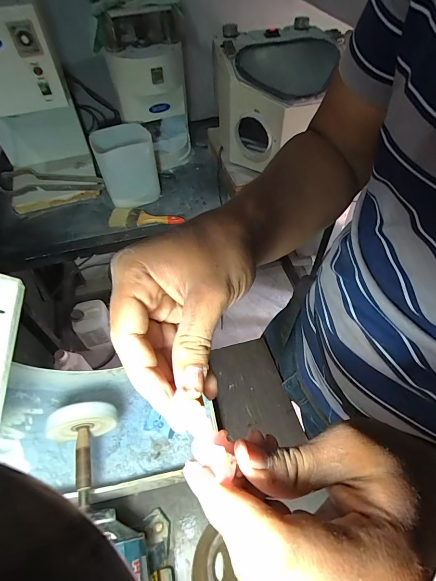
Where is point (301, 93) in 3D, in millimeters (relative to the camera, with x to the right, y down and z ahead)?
(192, -455, 739)

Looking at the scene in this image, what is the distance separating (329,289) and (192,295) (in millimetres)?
217

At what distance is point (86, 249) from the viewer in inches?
32.58

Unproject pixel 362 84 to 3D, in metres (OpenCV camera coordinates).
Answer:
(0.131, -0.187, 0.291)

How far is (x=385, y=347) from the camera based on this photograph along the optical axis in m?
0.293

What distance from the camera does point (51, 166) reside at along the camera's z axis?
97.1 cm

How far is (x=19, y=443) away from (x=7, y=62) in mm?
724

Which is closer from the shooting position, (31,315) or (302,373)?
(302,373)

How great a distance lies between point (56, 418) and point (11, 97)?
69.0 centimetres

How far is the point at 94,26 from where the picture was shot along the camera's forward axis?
0.782m

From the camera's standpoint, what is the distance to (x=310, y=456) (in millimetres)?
157

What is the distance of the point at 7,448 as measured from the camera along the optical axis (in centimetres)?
47.9

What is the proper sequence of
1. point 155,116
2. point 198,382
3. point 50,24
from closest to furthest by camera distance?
point 198,382, point 50,24, point 155,116

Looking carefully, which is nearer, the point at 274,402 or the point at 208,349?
the point at 208,349

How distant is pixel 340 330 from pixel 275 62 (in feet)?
2.323

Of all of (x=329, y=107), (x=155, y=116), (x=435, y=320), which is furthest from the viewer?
(x=155, y=116)

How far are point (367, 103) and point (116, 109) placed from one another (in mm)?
1079

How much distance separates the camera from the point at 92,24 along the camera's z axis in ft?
2.551

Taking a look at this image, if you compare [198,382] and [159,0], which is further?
[159,0]

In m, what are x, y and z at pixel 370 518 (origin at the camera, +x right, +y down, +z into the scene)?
(0.063, 0.095, 0.133)

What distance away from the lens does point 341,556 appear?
4.55 inches

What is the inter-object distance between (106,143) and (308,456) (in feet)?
2.935

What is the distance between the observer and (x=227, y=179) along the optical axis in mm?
891
